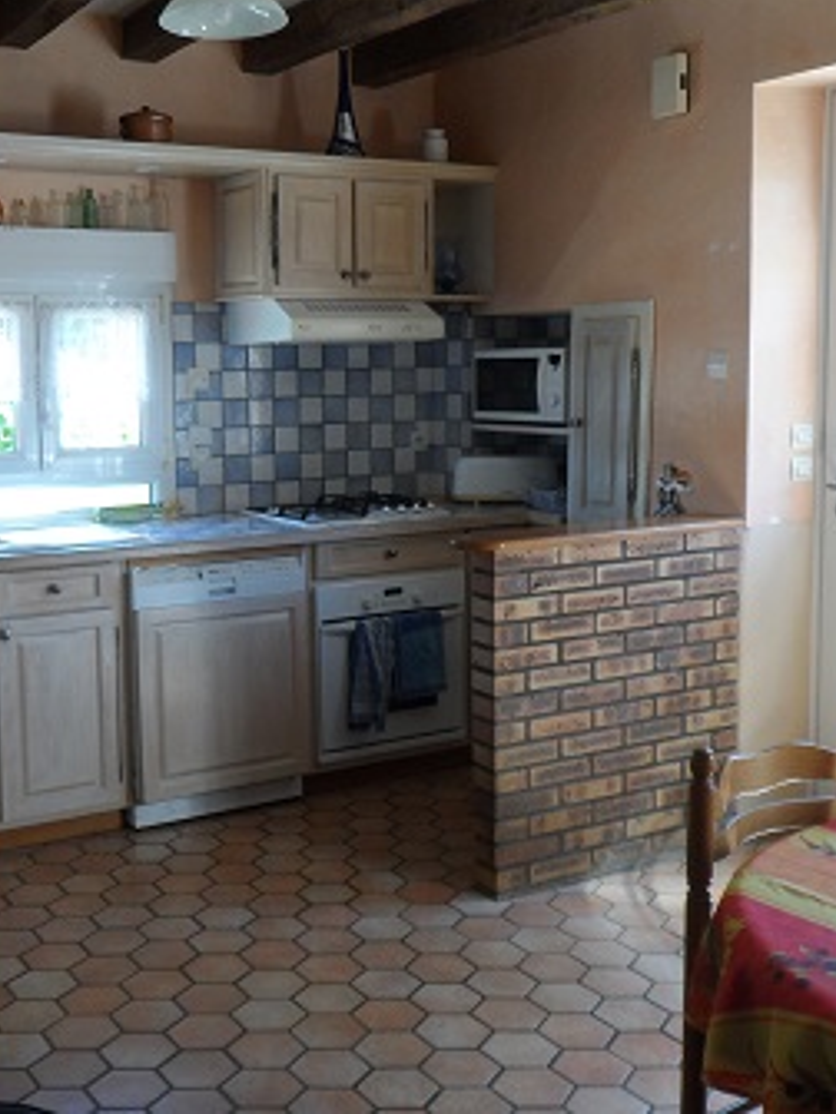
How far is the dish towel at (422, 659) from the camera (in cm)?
465.8
